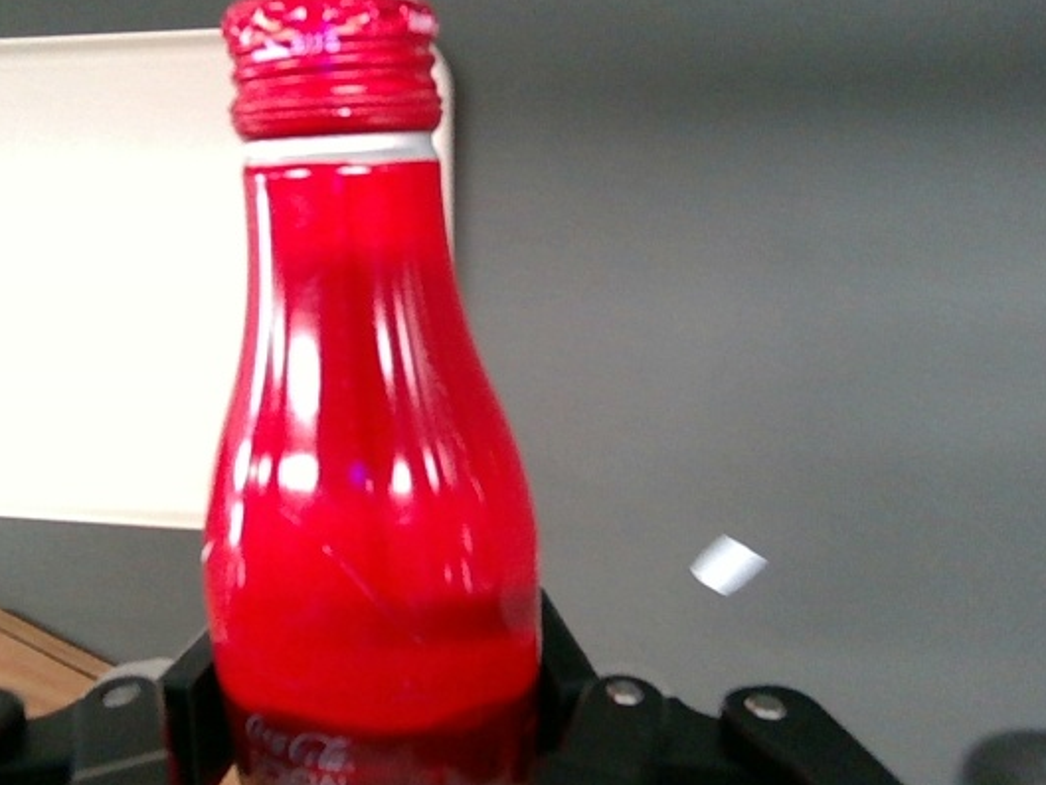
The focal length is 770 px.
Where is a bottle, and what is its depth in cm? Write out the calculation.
Location: (370, 552)
Edge pixels: (230, 406), (499, 406)
Apparent span = 499 − 230 = 269 px
Physical span ≈ 3.9 cm
Depth = focal length × physical span ÷ apparent span = 770 × 3.9 ÷ 269 = 11.2 cm
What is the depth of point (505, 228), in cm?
39.2
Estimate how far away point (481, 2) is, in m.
0.377
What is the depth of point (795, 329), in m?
0.378
